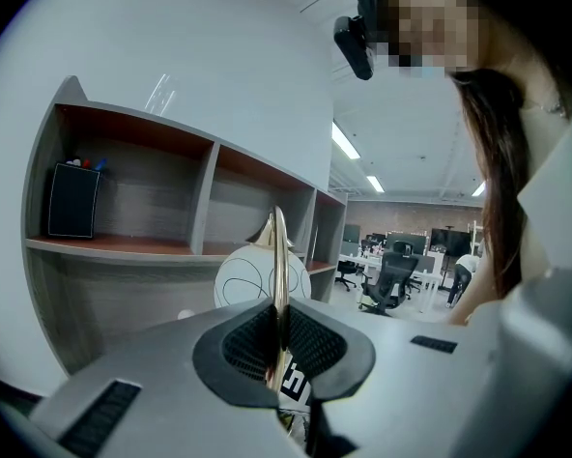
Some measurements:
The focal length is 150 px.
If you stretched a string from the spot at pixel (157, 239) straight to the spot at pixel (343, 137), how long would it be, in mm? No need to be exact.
2246mm

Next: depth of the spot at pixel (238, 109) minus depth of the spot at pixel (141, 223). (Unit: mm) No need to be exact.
128mm

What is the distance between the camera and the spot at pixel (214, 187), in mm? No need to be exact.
345mm

